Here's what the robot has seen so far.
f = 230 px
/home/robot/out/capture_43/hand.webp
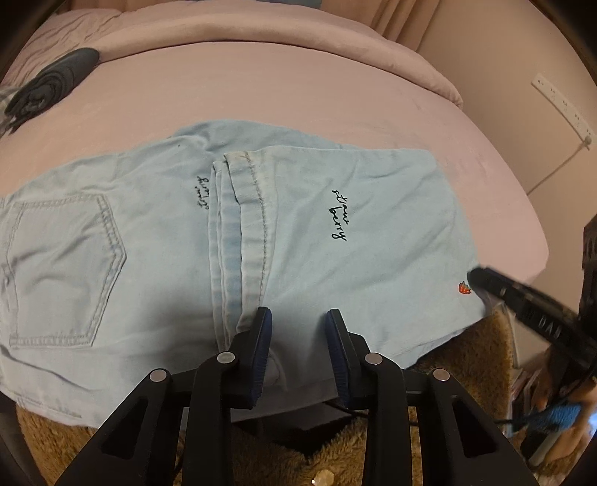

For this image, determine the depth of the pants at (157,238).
0.113 meters
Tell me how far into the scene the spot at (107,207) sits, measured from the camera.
0.108 meters
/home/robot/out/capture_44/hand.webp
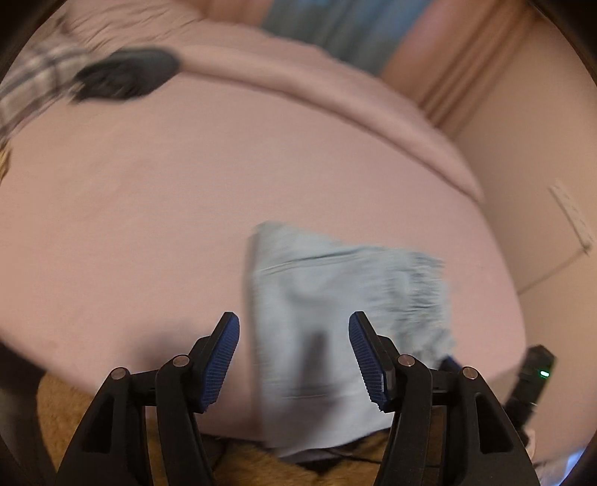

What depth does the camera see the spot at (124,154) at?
0.220 meters
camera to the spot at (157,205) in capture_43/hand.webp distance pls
0.120 meters
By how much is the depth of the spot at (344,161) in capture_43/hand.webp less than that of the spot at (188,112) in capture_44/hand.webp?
0.154 meters
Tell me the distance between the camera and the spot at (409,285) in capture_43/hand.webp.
0.139 meters
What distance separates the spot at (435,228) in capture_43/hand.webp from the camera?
0.162 meters
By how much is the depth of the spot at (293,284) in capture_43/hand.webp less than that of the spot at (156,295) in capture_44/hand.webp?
0.040 meters
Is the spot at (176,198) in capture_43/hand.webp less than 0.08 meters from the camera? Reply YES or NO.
NO
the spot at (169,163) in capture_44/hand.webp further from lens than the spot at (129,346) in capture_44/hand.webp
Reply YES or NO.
YES
